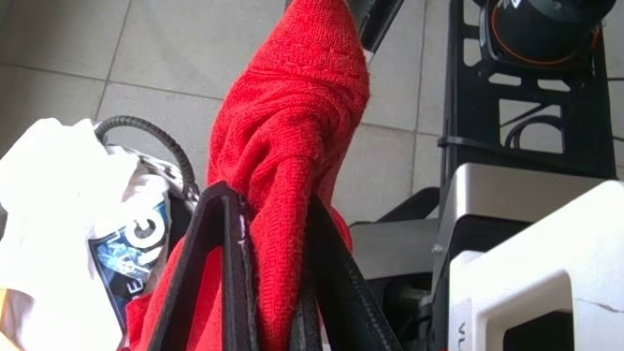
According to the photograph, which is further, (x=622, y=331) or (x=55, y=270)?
(x=55, y=270)

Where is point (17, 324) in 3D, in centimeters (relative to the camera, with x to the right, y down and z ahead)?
(-34.4, 17.4, 65.4)

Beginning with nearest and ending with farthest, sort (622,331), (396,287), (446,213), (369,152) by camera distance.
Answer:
(622,331)
(446,213)
(396,287)
(369,152)

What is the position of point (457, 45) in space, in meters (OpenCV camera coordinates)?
(0.143, -0.130, 0.664)

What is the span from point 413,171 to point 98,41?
677 mm

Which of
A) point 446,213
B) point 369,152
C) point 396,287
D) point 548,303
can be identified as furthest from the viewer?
point 369,152

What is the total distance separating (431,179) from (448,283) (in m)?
0.635

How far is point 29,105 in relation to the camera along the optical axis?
1121mm

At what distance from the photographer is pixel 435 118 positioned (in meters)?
1.252

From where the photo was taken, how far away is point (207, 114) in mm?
1175

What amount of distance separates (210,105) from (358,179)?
0.317 meters

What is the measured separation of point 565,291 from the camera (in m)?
0.408

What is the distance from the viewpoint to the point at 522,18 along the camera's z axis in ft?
2.013

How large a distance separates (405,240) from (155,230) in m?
0.327

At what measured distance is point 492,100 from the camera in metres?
0.638

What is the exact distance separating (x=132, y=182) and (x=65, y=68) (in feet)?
1.883

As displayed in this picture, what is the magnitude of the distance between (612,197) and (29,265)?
603 millimetres

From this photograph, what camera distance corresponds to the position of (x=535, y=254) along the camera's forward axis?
1.374 feet

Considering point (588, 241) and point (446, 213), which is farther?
point (446, 213)

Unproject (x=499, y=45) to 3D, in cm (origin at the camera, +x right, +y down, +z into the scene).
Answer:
(17.8, -12.5, 64.6)

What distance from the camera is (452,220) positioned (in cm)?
59.4

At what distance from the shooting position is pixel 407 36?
132.4cm

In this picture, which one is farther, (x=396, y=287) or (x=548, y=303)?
(x=396, y=287)
